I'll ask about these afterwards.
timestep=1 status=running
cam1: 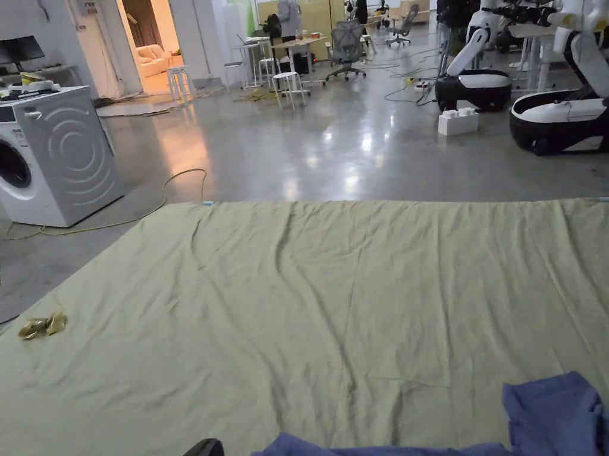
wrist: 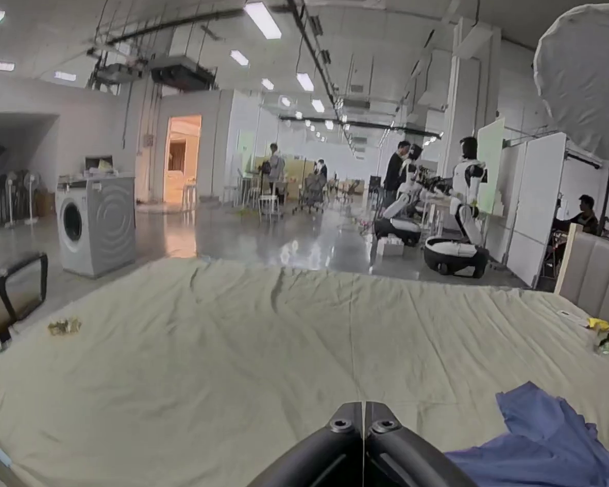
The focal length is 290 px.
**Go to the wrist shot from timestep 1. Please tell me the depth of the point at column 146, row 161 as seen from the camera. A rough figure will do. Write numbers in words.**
two hundred seventy-six inches

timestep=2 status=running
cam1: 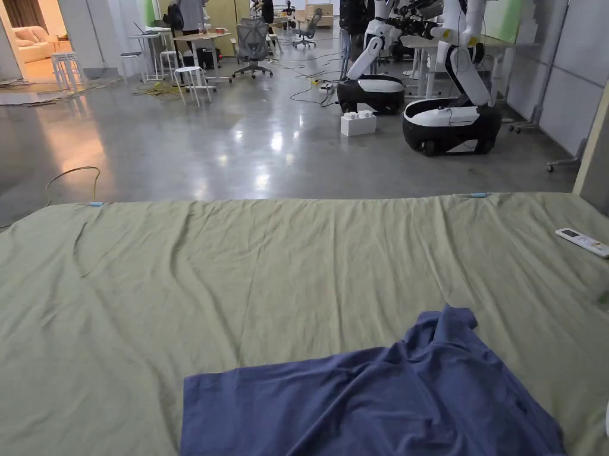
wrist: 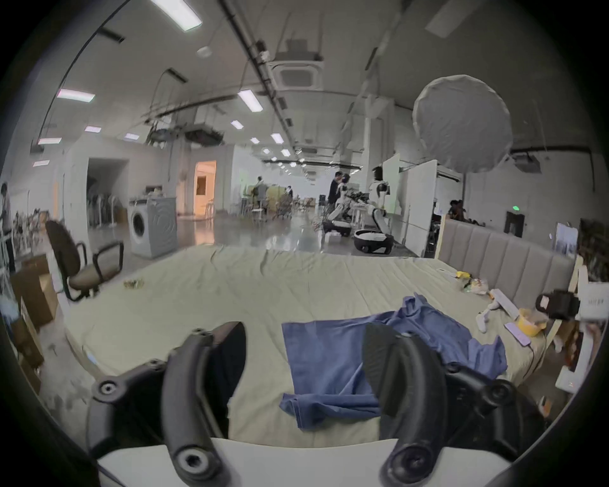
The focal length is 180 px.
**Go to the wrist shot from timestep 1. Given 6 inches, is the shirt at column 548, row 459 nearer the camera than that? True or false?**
false

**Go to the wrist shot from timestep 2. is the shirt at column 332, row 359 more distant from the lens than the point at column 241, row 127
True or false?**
false

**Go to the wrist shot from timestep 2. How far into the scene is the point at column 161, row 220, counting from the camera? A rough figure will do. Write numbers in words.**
seventy-eight inches

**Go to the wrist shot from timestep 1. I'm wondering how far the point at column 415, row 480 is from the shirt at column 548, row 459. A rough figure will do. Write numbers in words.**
twenty inches

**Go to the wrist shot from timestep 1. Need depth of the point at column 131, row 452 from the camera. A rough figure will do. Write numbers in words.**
thirteen inches

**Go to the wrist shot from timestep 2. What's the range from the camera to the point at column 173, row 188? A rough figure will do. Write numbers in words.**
two hundred thirty-one inches

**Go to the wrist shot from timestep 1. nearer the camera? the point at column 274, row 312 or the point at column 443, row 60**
the point at column 274, row 312

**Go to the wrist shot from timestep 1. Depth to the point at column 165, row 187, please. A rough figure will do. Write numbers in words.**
two hundred seventy-nine inches

